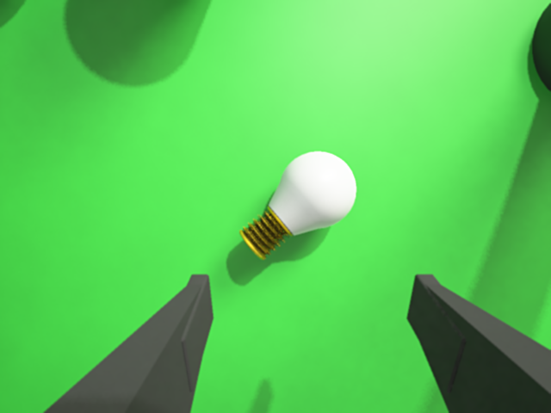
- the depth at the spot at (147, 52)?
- 209 millimeters.
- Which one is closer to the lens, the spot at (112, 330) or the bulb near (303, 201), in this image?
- The bulb near (303, 201).
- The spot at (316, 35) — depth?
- 215 millimeters.
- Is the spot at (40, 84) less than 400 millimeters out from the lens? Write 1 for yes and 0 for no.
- 1
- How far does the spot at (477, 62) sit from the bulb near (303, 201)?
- 179 millimeters.
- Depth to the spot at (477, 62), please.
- 222 millimeters.
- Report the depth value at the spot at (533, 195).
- 229 millimeters.
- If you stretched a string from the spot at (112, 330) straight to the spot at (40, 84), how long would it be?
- 182 millimeters.
